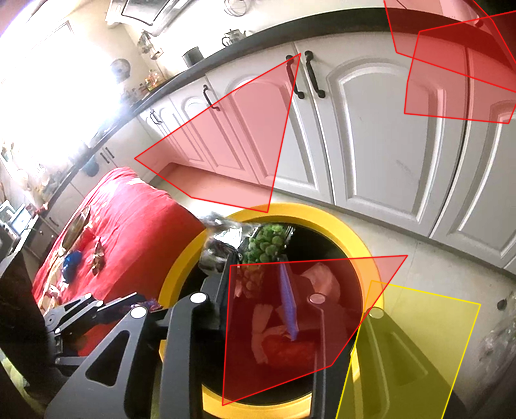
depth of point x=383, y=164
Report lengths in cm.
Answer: 45
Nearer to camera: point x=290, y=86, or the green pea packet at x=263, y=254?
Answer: green pea packet at x=263, y=254
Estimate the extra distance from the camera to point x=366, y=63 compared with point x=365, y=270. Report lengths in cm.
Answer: 11
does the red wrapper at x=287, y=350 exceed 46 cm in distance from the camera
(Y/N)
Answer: N.
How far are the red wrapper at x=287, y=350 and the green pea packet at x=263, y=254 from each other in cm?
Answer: 30
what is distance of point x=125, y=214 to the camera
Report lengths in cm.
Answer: 31
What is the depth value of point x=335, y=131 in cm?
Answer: 48
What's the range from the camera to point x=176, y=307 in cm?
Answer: 7
